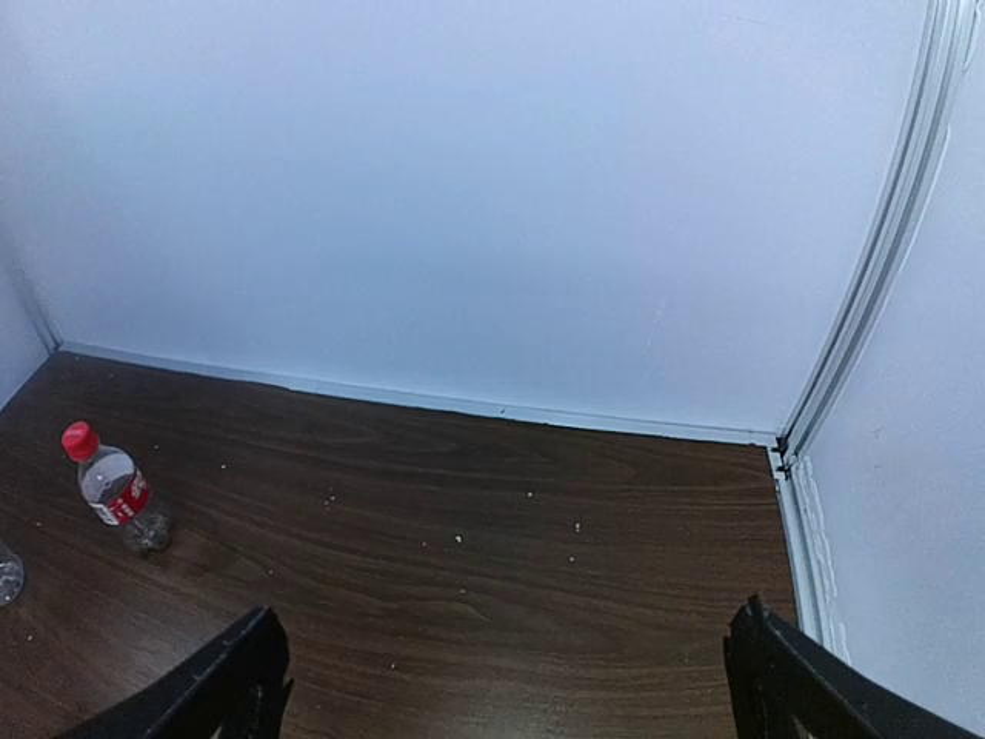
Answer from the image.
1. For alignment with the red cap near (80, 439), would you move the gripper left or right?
Left
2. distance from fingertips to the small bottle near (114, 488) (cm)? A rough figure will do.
44 cm
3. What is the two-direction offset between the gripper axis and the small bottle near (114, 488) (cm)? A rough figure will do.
Left 34 cm and down 16 cm
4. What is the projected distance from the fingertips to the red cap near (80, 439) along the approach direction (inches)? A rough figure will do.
9 in
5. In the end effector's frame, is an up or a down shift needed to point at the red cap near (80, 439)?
Down
